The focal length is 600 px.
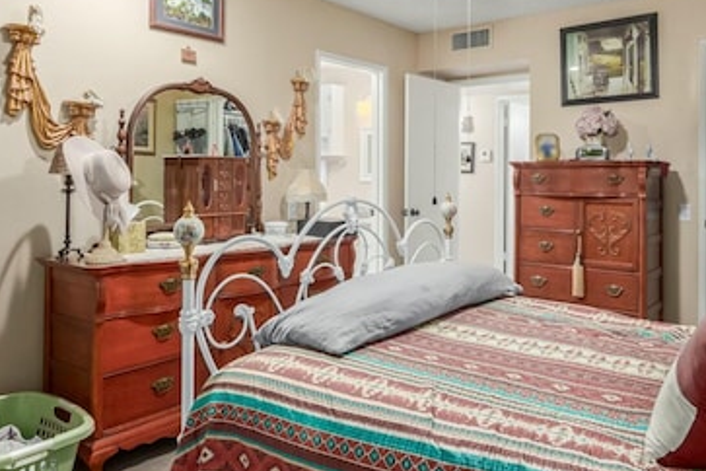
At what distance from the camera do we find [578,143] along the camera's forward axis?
4.51 meters

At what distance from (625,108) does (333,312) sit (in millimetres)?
3397

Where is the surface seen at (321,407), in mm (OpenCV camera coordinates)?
(-71, 411, 1509)

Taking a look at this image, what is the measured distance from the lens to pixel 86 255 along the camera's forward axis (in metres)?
2.81

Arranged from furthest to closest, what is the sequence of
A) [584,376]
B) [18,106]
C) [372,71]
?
[372,71]
[18,106]
[584,376]

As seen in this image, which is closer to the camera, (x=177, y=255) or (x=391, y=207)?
(x=177, y=255)

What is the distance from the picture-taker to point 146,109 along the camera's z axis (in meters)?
3.29

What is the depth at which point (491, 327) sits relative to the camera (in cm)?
209

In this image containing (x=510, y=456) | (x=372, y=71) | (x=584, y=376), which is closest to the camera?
(x=510, y=456)

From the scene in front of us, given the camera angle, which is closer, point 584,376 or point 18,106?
point 584,376

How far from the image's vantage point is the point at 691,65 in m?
3.93

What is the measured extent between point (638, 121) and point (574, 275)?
128cm

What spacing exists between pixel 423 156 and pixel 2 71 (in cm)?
325

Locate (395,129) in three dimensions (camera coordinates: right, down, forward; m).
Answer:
(0.38, -0.93, 5.09)

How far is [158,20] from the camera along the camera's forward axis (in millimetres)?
3311

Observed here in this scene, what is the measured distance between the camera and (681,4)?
3.93 m

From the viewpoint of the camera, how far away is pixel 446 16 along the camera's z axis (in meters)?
4.76

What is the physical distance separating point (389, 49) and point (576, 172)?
1.97m

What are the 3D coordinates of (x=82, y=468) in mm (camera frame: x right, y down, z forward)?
(-1206, 1027, 2885)

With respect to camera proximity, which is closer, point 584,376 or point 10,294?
point 584,376

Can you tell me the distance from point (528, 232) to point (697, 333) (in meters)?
3.13

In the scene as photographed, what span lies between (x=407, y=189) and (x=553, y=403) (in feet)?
11.9

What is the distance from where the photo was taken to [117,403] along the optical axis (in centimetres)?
276
